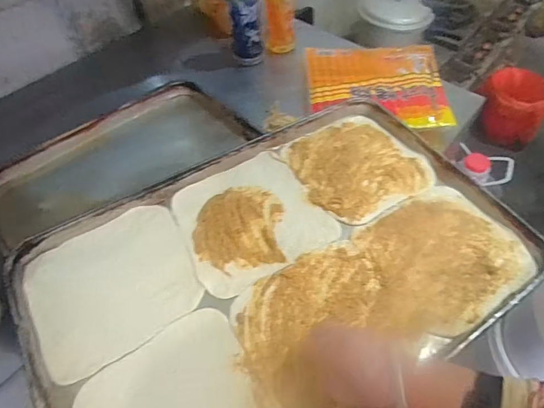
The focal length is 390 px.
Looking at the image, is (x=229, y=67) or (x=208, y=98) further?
(x=229, y=67)

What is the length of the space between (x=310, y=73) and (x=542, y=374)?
81.6cm

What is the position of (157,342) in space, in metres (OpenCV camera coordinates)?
(-0.127, 0.156, 0.451)

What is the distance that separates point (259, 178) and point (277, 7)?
45.2 cm

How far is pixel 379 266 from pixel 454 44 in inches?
57.08

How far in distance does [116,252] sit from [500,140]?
170.0 centimetres

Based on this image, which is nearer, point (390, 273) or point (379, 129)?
point (390, 273)

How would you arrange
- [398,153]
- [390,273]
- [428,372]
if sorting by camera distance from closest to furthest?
[428,372] → [390,273] → [398,153]

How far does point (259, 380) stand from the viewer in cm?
43.1

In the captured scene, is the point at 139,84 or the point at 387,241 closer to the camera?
the point at 387,241

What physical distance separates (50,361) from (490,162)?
1.093 meters

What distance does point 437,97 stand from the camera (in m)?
0.775

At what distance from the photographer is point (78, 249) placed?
1.750 ft

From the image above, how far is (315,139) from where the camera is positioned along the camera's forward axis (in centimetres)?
65.4

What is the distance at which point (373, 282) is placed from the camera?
0.494 meters

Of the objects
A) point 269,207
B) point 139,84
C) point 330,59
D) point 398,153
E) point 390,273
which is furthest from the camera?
point 139,84

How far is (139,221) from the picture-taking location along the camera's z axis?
1.848 feet

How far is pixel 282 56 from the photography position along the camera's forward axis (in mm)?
960

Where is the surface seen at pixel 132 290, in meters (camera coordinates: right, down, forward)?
(-0.173, 0.108, 0.503)

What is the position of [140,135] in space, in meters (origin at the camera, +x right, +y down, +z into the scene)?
(-0.231, -0.121, 0.712)

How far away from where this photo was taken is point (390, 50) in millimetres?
866

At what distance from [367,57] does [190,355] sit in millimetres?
703

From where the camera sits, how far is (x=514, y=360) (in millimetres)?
866
